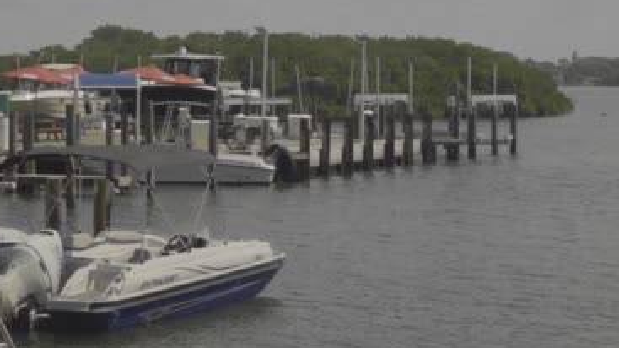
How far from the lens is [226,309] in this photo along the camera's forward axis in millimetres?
26438

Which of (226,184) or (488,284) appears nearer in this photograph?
(488,284)

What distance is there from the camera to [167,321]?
2484 cm

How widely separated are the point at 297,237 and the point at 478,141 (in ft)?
119

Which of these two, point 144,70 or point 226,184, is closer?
point 226,184

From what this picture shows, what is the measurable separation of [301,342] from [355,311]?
291 cm

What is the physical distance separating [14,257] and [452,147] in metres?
49.9

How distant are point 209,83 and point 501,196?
19.5 metres

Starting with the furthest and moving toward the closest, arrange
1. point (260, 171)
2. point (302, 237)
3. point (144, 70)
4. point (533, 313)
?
1. point (144, 70)
2. point (260, 171)
3. point (302, 237)
4. point (533, 313)

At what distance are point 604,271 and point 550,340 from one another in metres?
9.15

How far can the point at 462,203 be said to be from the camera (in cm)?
5091

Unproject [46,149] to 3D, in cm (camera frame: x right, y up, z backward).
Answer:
(-456, 42, -2705)

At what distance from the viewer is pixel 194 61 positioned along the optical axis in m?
69.3

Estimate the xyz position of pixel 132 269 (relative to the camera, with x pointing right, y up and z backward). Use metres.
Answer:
(-2.72, -1.46, -24.04)

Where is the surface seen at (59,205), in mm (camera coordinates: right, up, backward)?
(-4603, -577, -28779)

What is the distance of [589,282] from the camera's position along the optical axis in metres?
31.7

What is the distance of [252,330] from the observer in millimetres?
25237

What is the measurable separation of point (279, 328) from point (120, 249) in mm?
3010

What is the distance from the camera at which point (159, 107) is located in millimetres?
61103

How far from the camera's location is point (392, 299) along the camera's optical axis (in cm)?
2880

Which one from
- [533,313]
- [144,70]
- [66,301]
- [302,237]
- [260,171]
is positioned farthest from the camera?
[144,70]

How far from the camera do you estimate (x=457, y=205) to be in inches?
1976
